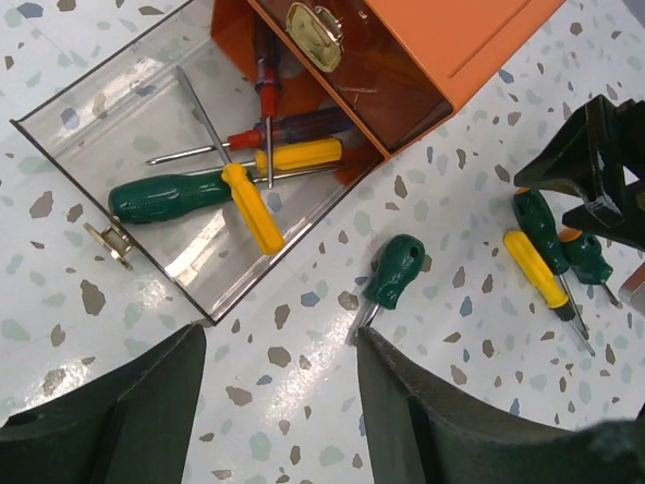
From the camera's view, a person staring at the red screwdriver @ (266, 46) hears 'look at the green screwdriver @ (581, 245)'. Which way do they turn, right or left?
Right.

If a cursor that belongs on the green screwdriver @ (581, 245) sat on the red screwdriver @ (266, 46) instead, which way would it be off, right or left?
Left.

